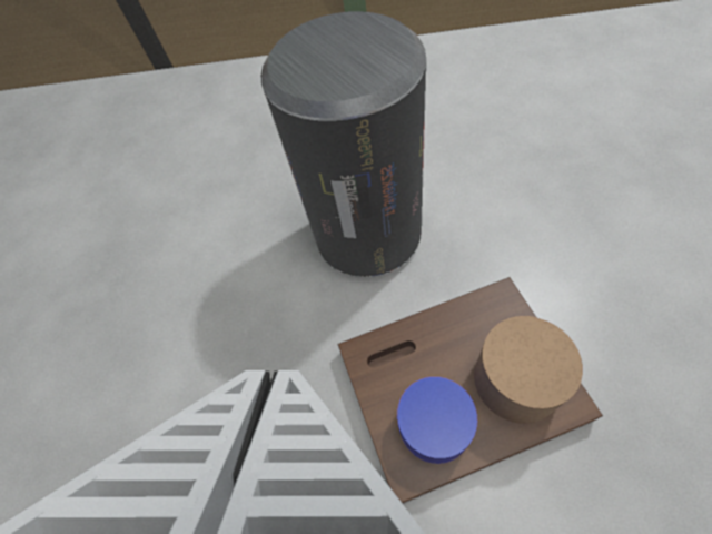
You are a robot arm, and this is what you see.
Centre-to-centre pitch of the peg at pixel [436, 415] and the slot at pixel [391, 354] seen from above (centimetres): 3.9 centimeters
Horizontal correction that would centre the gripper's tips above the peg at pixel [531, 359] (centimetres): 9.0 centimeters
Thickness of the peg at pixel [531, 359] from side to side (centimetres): 3.9 centimeters
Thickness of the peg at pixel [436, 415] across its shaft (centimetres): 3.3 centimeters
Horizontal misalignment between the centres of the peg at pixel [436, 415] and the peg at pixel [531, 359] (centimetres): 4.4 centimeters
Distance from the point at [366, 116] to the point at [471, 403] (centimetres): 12.2 centimeters
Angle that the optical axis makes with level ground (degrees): 58 deg
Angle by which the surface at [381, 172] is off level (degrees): 90 deg
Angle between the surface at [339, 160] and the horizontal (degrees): 90 deg
